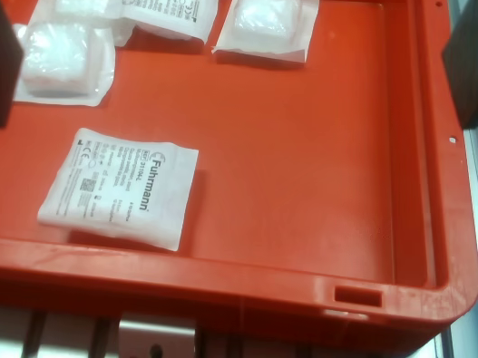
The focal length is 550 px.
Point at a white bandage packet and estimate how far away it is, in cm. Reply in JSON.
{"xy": [269, 22], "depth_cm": 42.0}
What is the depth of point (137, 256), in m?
0.273
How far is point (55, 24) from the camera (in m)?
0.420
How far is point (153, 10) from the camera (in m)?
0.422
